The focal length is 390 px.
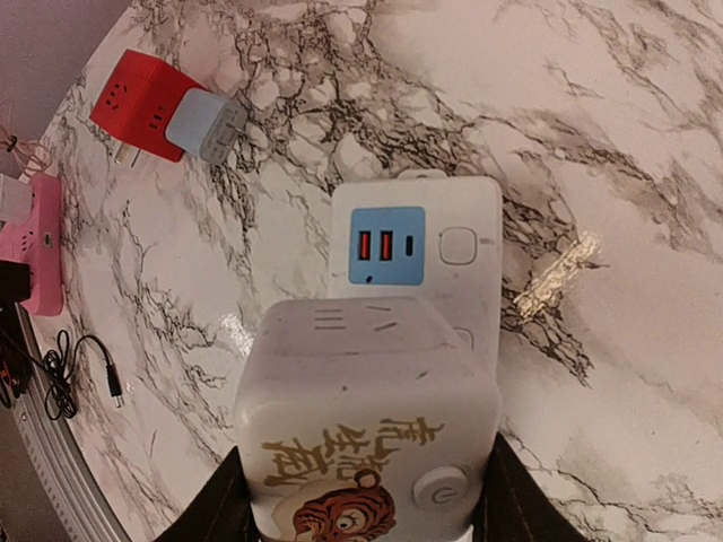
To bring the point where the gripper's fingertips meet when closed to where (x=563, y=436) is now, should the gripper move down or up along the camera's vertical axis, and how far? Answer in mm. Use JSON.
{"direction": "down", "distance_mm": 31}

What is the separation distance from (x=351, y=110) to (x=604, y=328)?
18.0cm

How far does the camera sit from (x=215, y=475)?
71mm

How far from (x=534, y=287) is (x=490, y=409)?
4.62 inches

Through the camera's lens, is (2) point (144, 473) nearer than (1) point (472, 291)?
No

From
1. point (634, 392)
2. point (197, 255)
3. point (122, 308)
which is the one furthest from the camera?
point (122, 308)

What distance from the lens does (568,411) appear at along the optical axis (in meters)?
0.16

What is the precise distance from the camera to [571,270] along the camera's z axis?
0.547 ft

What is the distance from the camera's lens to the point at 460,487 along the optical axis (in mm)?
75

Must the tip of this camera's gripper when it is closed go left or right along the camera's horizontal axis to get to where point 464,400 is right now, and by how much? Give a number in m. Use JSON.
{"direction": "right", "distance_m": 0.021}

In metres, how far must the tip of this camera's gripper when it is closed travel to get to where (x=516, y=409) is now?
0.11

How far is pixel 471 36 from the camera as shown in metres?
0.19

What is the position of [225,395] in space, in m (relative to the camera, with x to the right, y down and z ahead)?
(-0.081, 0.081, 0.230)

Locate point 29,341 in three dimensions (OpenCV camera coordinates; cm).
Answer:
(-37.8, 8.6, 34.3)

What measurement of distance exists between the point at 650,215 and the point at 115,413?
39.5 centimetres

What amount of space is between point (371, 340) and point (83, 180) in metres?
0.37

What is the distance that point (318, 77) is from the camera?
0.23 m

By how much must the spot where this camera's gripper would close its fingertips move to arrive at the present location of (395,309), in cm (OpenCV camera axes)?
(1.1, -4.0, 1.4)

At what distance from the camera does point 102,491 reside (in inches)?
10.95

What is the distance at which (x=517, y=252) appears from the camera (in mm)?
177

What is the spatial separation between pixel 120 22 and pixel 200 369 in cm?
40.3

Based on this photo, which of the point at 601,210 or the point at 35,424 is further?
the point at 35,424

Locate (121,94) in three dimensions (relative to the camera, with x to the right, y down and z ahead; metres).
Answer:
(-0.154, -0.116, 0.211)

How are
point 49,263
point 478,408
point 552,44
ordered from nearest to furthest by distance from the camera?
point 478,408 < point 552,44 < point 49,263

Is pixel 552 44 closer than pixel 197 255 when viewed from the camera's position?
Yes

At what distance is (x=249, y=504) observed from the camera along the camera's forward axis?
76 mm

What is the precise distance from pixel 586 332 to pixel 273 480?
0.16m
